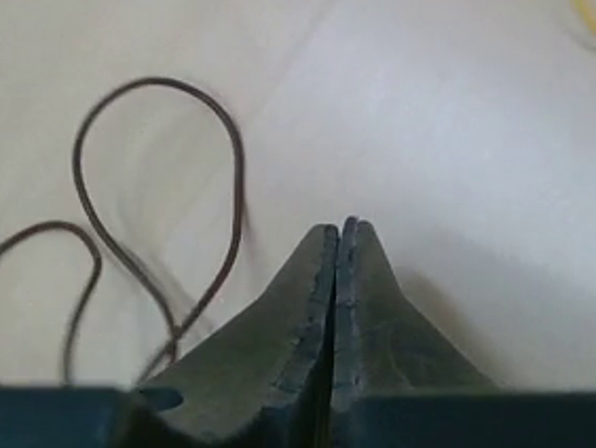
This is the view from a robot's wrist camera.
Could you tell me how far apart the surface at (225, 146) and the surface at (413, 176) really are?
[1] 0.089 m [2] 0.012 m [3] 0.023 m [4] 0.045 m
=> [4] 0.045 m
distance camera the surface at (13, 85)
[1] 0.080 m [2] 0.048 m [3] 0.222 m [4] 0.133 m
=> [3] 0.222 m
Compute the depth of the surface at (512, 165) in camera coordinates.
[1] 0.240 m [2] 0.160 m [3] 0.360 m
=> [2] 0.160 m
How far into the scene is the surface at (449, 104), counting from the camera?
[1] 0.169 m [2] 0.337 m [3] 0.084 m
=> [1] 0.169 m
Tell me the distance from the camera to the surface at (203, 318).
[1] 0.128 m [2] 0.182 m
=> [2] 0.182 m
